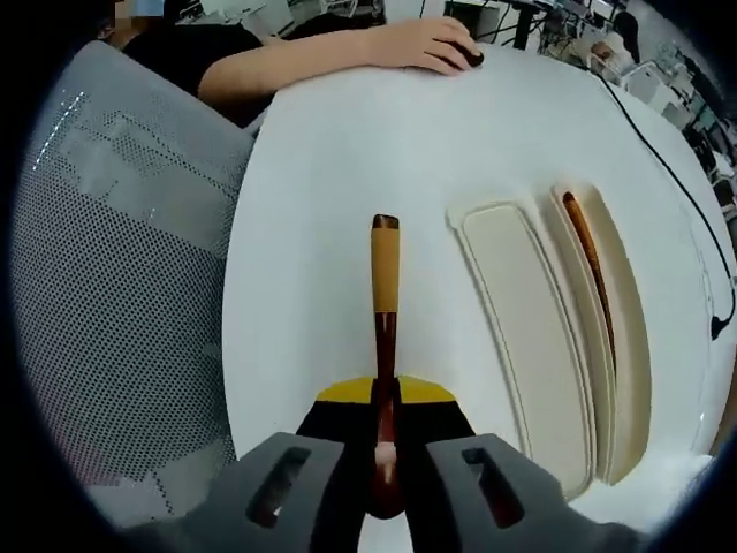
Q: Now find how far the thin brown stick-like utensil at (586, 242) is from the surface at (355, 213).
1. 16.8 cm
2. 31.2 cm
A: 1
Q: Which of the thin brown stick-like utensil at (586, 242) and the surface at (217, 404) is at the greater distance from the camera?
1. the thin brown stick-like utensil at (586, 242)
2. the surface at (217, 404)
A: 2
Q: Which one is more distant from the lens: the surface at (280, 135) or the surface at (453, 201)?
1. the surface at (280, 135)
2. the surface at (453, 201)
A: 1
Q: I want to know how far the surface at (340, 220) is from the camera.
1. 8.2 cm
2. 16.3 cm
A: 2
